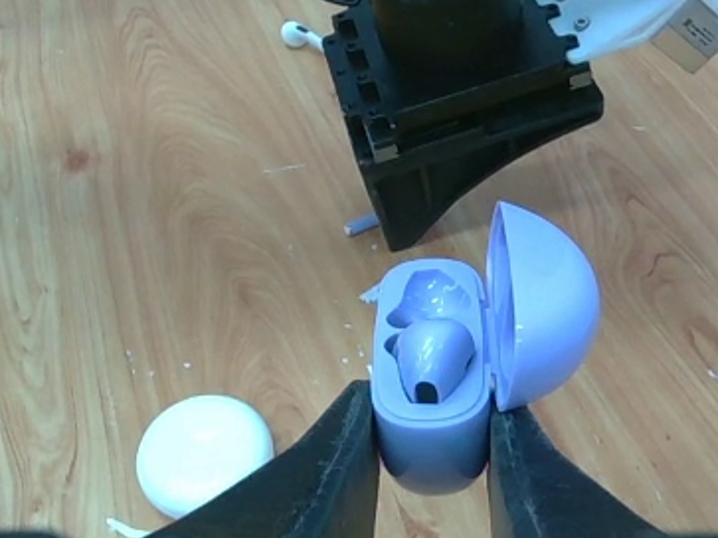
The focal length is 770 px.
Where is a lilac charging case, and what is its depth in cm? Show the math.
Pixel: (535, 317)
Endpoints: (378, 435), (563, 234)
Size in the image = sqrt((563 - 378)^2 + (435 - 234)^2) = 273 px
Physical size: about 4.6 cm
Depth = focal length * physical size / size in the image = 770 * 4.6 / 273 = 13.0 cm
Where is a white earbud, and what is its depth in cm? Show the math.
Pixel: (432, 349)
Endpoints: (400, 371), (475, 346)
Size in the image = sqrt((475 - 400)^2 + (371 - 346)^2) = 79 px
Physical size: about 1.4 cm
Depth = focal length * physical size / size in the image = 770 * 1.4 / 79 = 13.6 cm
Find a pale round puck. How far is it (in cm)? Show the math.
Pixel: (208, 442)
Endpoints: (140, 487), (254, 411)
Size in the image = sqrt((254 - 140)^2 + (487 - 411)^2) = 137 px
Physical size: about 4.8 cm
Depth = focal length * physical size / size in the image = 770 * 4.8 / 137 = 27.0 cm
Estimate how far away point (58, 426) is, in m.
0.305
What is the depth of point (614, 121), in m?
0.442
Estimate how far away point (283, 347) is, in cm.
33.6
